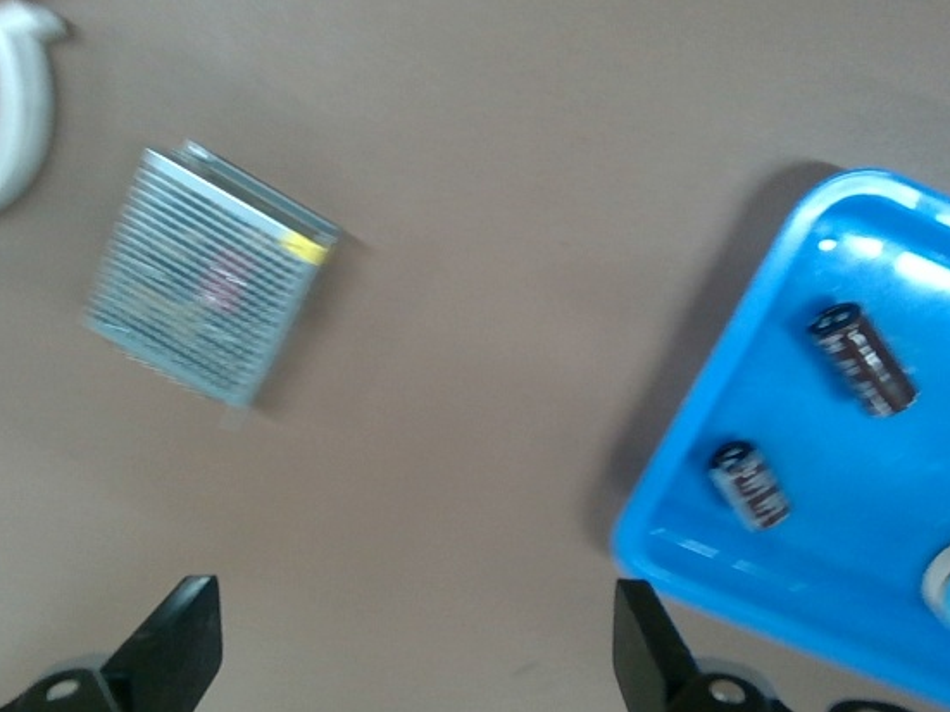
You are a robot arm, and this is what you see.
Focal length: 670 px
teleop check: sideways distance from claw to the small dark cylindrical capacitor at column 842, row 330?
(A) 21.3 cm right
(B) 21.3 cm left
A
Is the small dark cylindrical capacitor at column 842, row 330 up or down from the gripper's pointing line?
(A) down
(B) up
B
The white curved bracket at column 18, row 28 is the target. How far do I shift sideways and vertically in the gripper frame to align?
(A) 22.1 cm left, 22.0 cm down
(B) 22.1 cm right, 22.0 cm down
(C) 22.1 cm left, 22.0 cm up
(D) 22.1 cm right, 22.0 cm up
C
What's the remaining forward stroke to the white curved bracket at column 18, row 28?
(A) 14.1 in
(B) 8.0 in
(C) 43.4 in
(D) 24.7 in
B
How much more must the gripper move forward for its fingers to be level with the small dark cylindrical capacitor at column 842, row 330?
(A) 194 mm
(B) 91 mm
A
